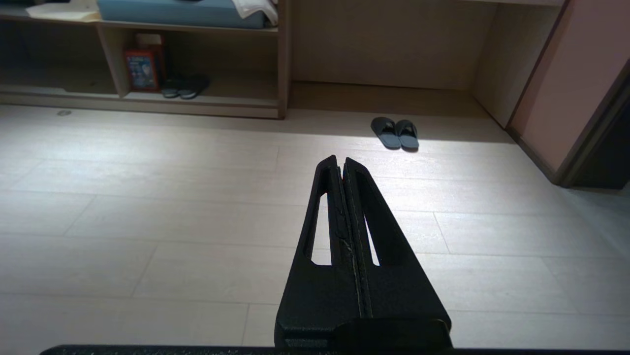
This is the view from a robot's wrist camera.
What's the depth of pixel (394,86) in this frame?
I'd say 2.070 meters.
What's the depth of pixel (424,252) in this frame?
I'd say 1.000 meters.
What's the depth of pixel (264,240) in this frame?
I'd say 1.002 meters.
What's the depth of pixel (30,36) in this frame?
I'd say 1.855 meters.
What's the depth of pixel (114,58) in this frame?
I'd say 1.485 meters.
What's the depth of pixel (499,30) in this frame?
I'd say 1.754 meters.
